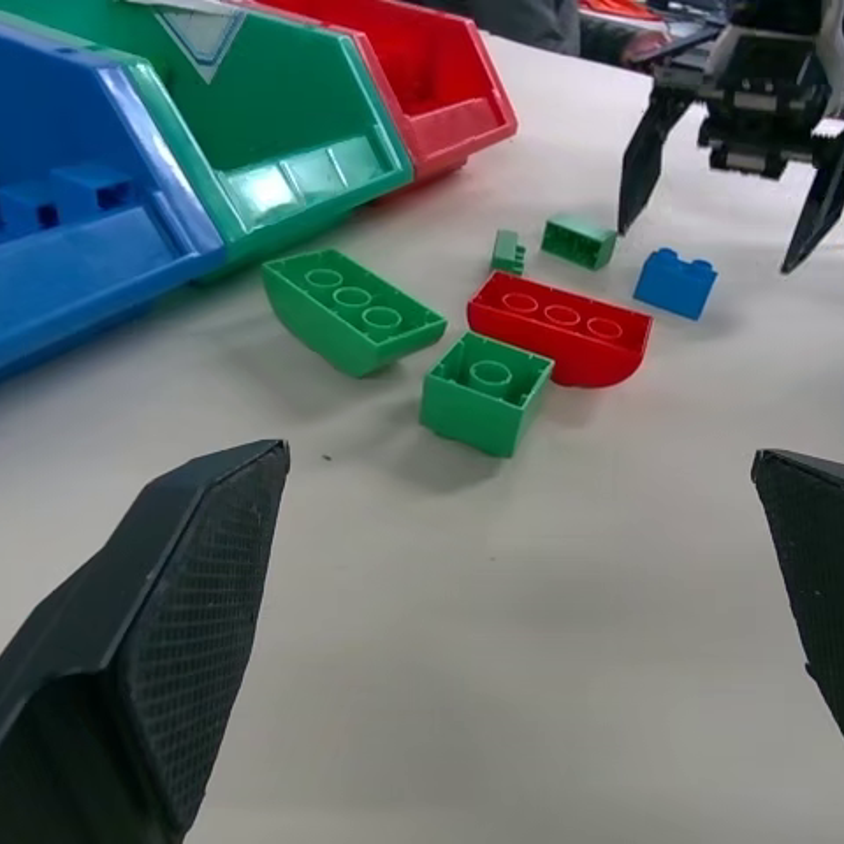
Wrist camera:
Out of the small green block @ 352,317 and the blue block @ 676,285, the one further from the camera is the blue block.
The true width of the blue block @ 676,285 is twenty-nine millimetres.
